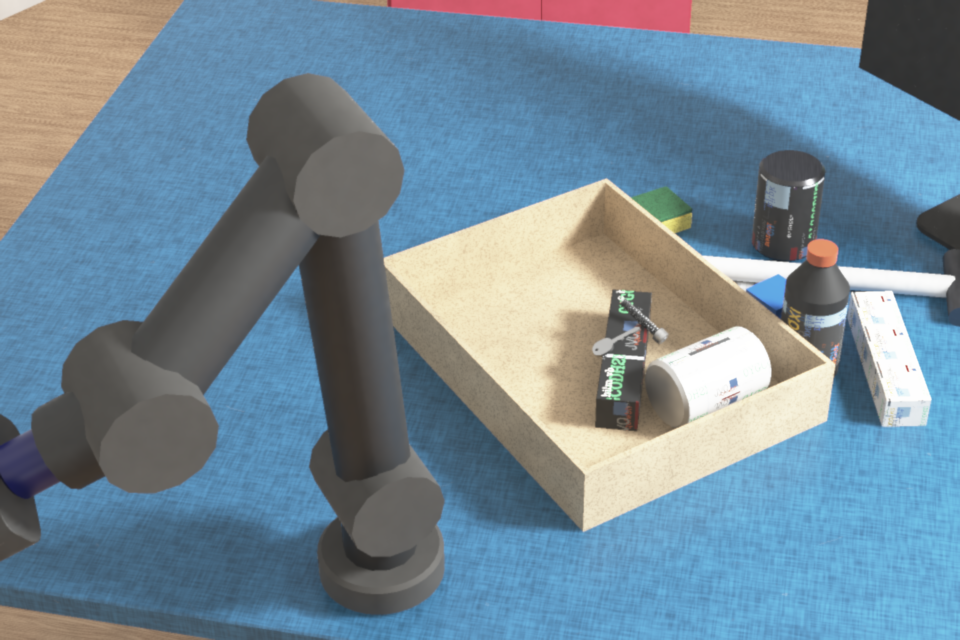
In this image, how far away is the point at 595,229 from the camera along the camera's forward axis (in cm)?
195.9

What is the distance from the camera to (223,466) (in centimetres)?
166.6

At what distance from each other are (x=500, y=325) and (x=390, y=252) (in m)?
0.19

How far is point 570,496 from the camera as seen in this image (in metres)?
1.58

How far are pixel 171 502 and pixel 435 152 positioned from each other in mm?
678

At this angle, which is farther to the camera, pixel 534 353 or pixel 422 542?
pixel 534 353

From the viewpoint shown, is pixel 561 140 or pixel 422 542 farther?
pixel 561 140

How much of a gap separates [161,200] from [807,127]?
82.8 centimetres

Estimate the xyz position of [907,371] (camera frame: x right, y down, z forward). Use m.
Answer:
(0.439, 0.053, 1.710)

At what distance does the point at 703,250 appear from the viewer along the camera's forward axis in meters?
1.95

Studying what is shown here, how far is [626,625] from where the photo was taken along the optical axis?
4.898 ft

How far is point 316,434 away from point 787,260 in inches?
23.40

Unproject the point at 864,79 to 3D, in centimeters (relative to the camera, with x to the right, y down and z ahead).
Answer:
(51.9, -32.5, 225.2)

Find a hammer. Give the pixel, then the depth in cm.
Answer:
[863, 278], 186.1 cm

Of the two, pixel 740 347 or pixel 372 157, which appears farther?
pixel 740 347

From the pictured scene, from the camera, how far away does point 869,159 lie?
2.10m

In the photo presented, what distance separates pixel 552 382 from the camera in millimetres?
1756

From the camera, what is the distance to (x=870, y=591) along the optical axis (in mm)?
1521
